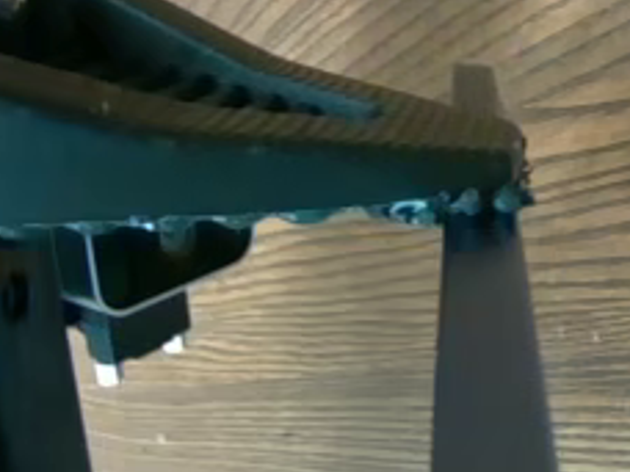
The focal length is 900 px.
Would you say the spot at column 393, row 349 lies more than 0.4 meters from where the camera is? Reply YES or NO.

NO.

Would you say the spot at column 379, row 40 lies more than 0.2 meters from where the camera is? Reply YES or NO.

YES.

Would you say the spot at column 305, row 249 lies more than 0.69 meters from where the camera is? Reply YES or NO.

NO.

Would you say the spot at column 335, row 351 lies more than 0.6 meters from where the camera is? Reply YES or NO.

NO.

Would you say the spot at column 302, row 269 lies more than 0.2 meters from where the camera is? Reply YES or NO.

YES.

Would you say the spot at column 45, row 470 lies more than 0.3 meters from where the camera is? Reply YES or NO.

NO.

